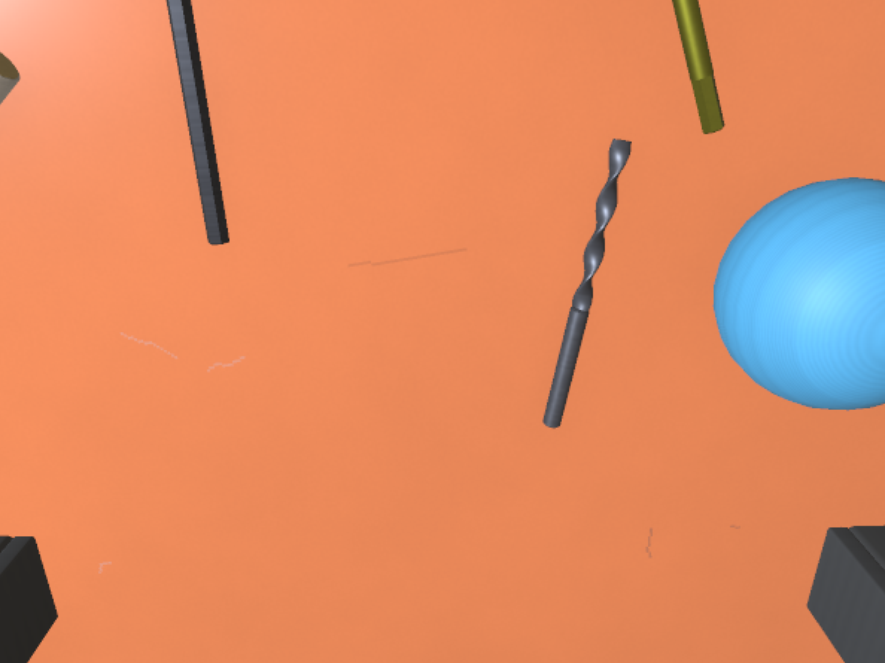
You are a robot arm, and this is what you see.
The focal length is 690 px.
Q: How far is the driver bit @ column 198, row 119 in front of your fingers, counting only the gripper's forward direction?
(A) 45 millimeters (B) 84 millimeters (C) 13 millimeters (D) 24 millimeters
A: B
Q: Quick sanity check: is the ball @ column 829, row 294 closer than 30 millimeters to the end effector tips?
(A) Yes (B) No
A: B
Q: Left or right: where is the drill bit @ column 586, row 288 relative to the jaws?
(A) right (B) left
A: A
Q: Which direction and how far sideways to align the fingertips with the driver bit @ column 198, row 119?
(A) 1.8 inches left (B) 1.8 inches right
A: A
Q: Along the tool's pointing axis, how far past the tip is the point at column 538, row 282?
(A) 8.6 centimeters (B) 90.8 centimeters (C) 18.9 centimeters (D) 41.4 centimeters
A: A
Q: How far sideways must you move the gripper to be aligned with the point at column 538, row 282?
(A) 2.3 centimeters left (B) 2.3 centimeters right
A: B
